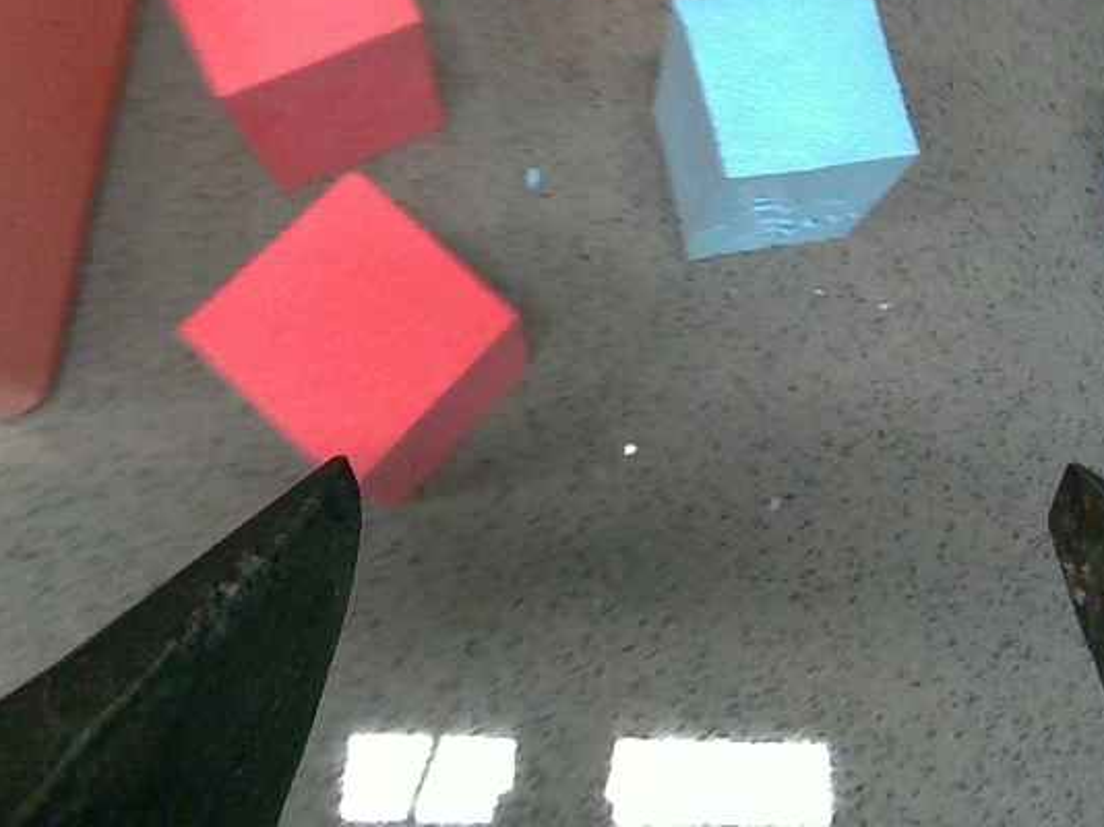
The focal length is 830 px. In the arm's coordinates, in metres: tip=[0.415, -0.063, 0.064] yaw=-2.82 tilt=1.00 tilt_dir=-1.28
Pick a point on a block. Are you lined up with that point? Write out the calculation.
Block: pixel (298, 15)
Where the gripper would land if lowered straight down: (617, 651)
Offset right in the image ≈ -0.099 m
Offset up in the image ≈ 0.155 m
Image right, in the arm's axes = (cos(yaw), sin(yaw)) = (cos(-2.82), sin(-2.82)) = (-0.949, -0.316)
Image up, in the arm's axes = (-sin(yaw), cos(yaw)) = (0.316, -0.949)
Move = offset right × image right + offset up × image up = -0.099 × (-0.949, -0.316) + 0.155 × (0.316, -0.949) = (0.143, -0.116) m
New position = tip + move = (0.415, -0.063) + (0.143, -0.116) = (0.558, -0.179) m
Distance to move = √(0.143² + (-0.116)²) = 0.184 m
Lined up (within 0.02 m)? 0.184 ≥ 0.02, so no
